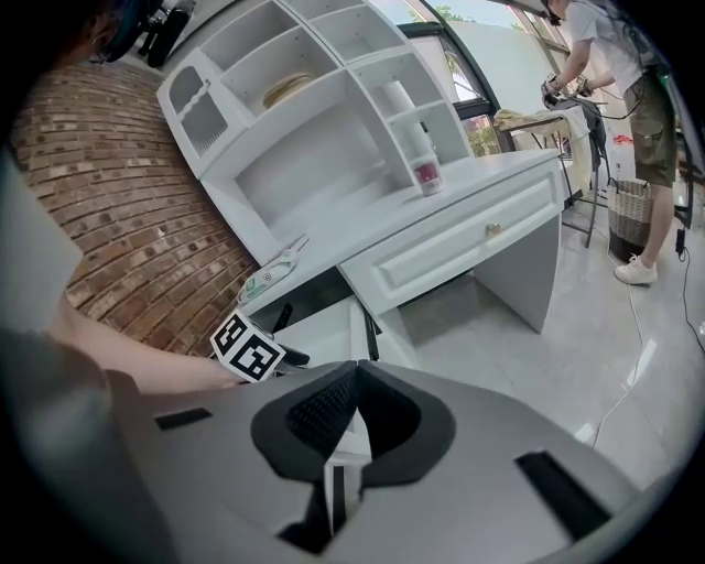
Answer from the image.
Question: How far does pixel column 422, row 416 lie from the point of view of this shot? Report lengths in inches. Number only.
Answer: 1.9

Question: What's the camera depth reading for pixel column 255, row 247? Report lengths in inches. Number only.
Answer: 26.1

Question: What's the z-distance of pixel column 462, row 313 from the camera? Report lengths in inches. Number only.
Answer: 34.3

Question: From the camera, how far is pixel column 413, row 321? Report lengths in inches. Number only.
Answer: 39.8

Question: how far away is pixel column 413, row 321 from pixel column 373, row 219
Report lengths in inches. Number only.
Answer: 32.1

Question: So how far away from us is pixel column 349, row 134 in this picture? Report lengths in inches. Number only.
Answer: 27.2

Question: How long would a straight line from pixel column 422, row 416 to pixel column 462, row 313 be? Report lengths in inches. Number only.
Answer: 40.3

